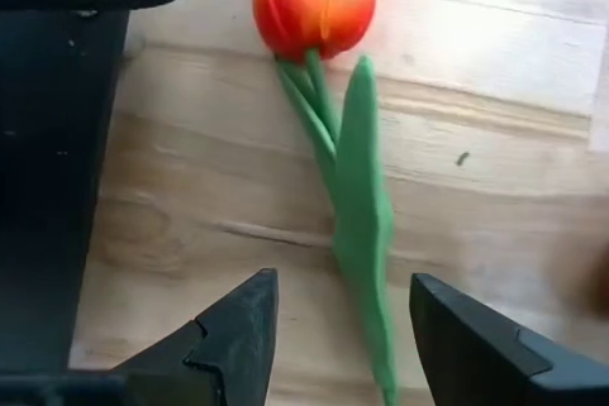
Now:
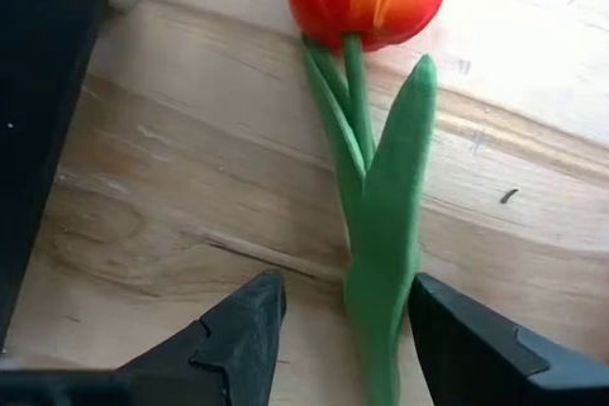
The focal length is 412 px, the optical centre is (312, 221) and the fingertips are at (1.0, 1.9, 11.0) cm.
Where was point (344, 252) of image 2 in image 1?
[331, 222]
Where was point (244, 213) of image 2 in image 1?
[247, 202]
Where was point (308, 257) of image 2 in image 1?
[303, 230]
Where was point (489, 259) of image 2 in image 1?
[455, 213]
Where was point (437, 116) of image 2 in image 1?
[393, 104]
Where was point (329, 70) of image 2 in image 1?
[299, 79]
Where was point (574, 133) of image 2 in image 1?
[508, 99]
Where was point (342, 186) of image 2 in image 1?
[322, 169]
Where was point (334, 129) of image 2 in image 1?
[309, 126]
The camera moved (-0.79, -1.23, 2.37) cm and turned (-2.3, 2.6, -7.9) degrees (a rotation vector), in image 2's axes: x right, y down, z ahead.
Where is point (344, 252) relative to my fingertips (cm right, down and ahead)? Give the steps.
In image 1: (331, 222)
Lens distortion: small
Without the rotation = (331, 222) rotated by (2.3, -2.6, 7.9) degrees = (313, 207)
Disparity in y = 207 - 252 = -45 px
Pixels from centre = 207 - 221 = -14 px
Depth = (focal length · move down - pixels from centre · move ahead) / disparity = (412 · (-1.23) - (-14) · 2.37) / (-45) = (-506.76 - (-33.18)) / (-45) = -473.58 / (-45) = 10.5 cm
Right of the camera = (x - centre x) · depth / focal length = (344 - 312) · 10.5 / 412 = 0.8 cm
Down from the camera = (y - centre y) · depth / focal length = (252 - 221) · 10.5 / 412 = 0.8 cm
From the fingertips = (right, down, depth) - fingertips = (0.8, 0.8, 10.5) - (1.0, 1.9, 11.0) = (-0.2, -1.1, -0.5) cm
Between the fingers? maybe
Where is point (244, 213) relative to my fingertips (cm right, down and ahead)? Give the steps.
In image 1: (247, 202)
Lens distortion: small
Without the rotation = (247, 202) rotated by (2.3, -2.6, 7.9) degrees = (232, 175)
Disparity in y = 175 - 213 = -38 px
Pixels from centre = 175 - 221 = -46 px
Depth = (focal length · move down - pixels from centre · move ahead) / disparity = (412 · (-1.23) - (-46) · 2.37) / (-38) = (-506.76 - (-109.02)) / (-38) = -397.74 / (-38) = 10.5 cm
Right of the camera = (x - centre x) · depth / focal length = (244 - 312) · 10.5 / 412 = -1.7 cm
Down from the camera = (y - centre y) · depth / focal length = (213 - 221) · 10.5 / 412 = -0.2 cm
From the fingertips = (right, down, depth) - fingertips = (-1.7, -0.2, 10.5) - (1.0, 1.9, 11.0) = (-2.7, -2.1, -0.5) cm
Between the fingers? no
